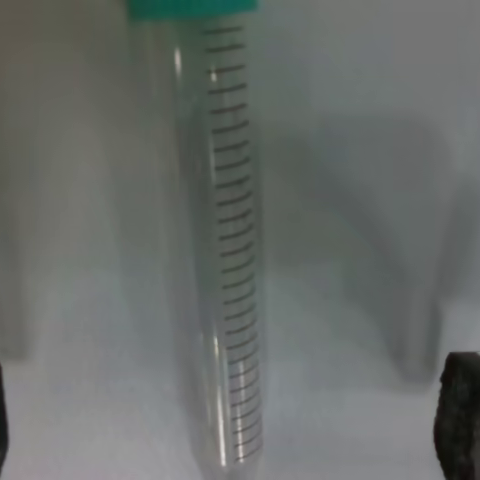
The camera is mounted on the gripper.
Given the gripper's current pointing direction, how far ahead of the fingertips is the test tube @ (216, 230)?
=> 1.9 centimetres or so.
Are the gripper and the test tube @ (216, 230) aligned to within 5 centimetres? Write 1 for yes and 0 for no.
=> 1
